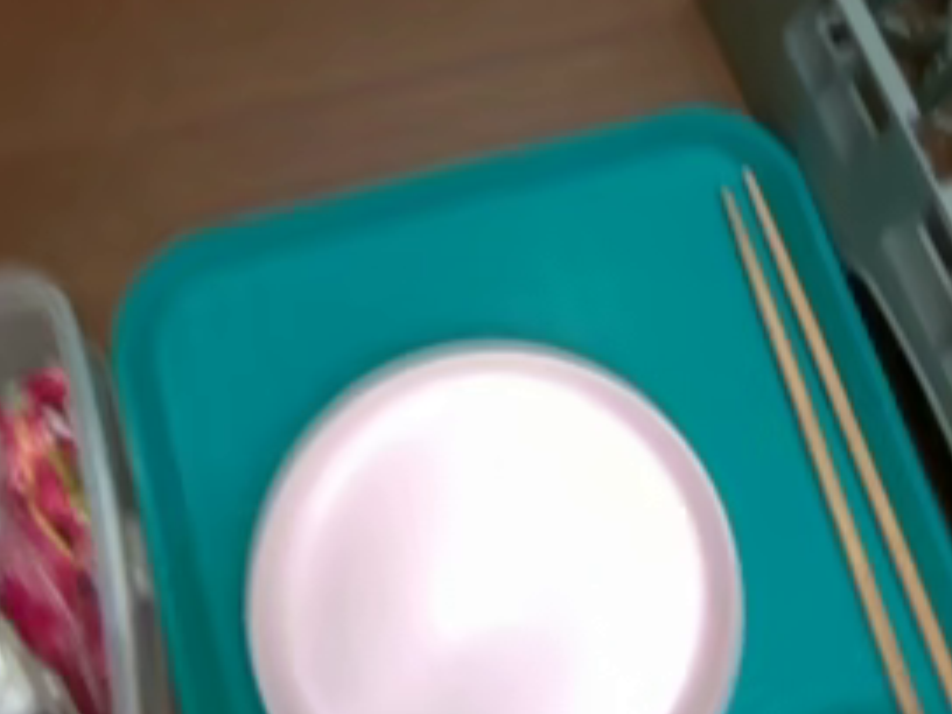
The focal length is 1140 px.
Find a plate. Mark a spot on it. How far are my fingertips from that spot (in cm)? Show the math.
Where the fingertips would meet: pixel (510, 591), depth ≈ 9.5 cm
Plate: pixel (491, 575), depth ≈ 44.2 cm
Forward = object depth - fingertip depth = 44.2 - 9.5 = 34.7 cm
Right of the fingertips ≈ -1.1 cm
Down from the fingertips ≈ 11.7 cm
Total distance = √(forward² + right² + down²) = √(34.7² + (-1.1)² + 11.7²) = 36.6 cm
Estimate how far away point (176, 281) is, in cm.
46.4
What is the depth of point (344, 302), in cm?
47.7
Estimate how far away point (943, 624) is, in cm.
45.6
